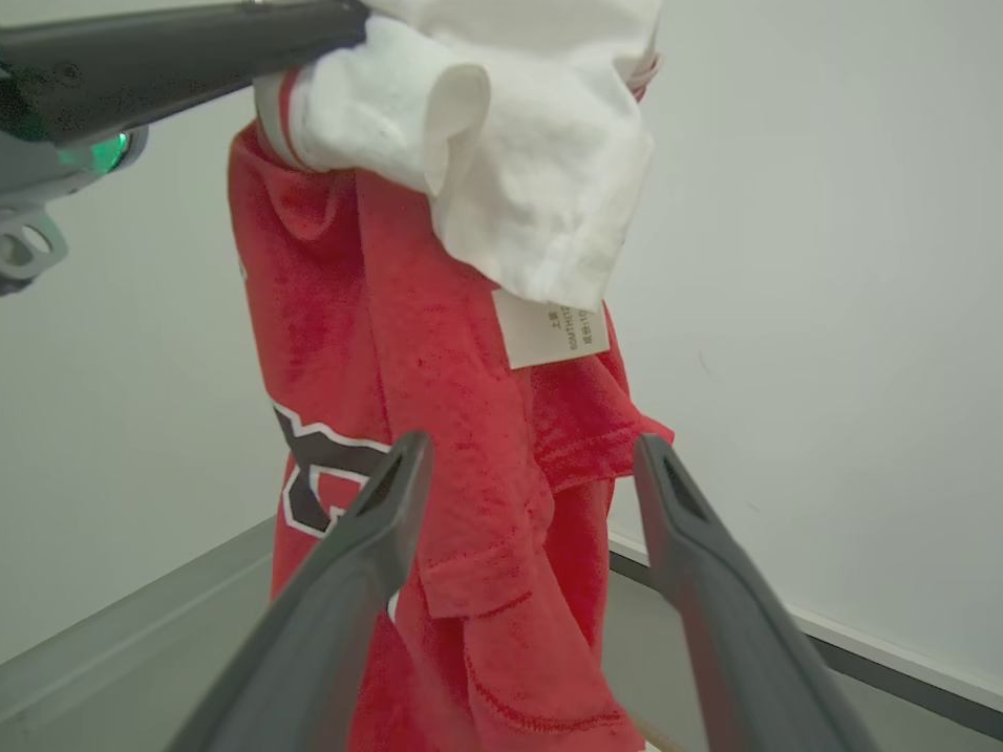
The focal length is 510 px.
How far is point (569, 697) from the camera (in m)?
0.146
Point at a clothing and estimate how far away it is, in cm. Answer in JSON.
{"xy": [473, 105], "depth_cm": 12.2}
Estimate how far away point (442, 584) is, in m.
0.143
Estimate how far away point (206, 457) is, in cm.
70.7
